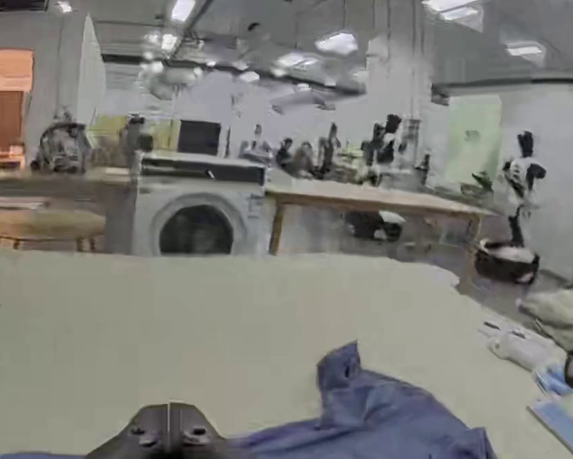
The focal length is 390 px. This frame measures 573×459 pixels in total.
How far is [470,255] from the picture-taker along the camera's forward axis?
278.0 cm

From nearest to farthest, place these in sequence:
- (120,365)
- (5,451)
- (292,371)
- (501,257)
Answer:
(5,451) → (120,365) → (292,371) → (501,257)

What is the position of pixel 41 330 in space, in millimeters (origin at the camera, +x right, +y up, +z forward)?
(-427, -186, 576)

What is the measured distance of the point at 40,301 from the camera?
68.1 cm

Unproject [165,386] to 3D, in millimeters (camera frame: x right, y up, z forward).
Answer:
(-171, -239, 534)

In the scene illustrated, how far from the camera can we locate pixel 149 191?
62.76 inches

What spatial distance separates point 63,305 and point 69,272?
0.213 m

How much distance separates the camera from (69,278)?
835 millimetres

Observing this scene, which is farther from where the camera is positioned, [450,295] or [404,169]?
[404,169]

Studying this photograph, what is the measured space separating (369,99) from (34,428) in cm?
778.8

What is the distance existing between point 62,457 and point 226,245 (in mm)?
1509

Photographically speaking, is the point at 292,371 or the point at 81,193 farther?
the point at 81,193

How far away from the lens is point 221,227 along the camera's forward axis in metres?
1.802

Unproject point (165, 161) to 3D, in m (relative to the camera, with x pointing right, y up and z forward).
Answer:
(-0.517, 0.298, 1.606)

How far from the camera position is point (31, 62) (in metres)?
5.003

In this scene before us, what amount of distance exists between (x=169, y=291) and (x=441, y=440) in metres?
0.674

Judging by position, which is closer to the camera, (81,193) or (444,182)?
(81,193)

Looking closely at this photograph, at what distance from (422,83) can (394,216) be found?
3.580 metres

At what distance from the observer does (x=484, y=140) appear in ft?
16.142

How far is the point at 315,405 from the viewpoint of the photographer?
22.40 inches

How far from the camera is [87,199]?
5.277 feet

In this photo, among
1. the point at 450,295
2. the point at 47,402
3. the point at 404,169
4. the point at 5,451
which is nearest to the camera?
the point at 5,451

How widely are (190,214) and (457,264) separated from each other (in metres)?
3.722
